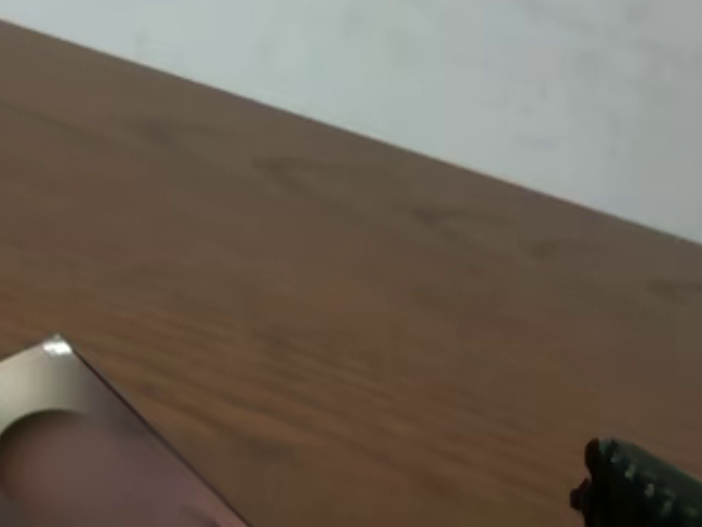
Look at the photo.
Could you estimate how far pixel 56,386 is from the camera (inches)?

roughly 11.9 in

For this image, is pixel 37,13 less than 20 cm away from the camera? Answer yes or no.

no

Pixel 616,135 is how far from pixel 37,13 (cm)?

roughly 47.8 cm

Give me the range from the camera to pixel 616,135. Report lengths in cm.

roughly 67.0 cm

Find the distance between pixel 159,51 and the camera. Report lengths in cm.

roughly 58.2 cm

